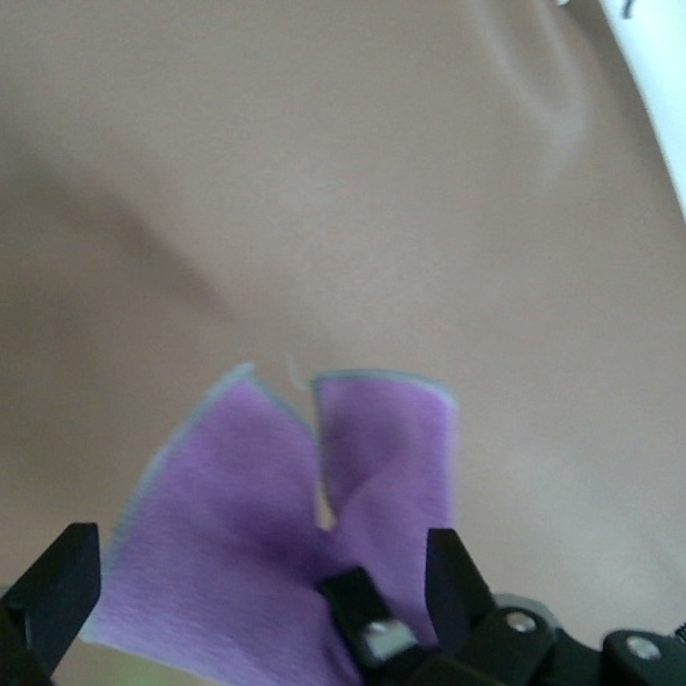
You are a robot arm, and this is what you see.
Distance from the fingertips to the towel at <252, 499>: 6 centimetres.
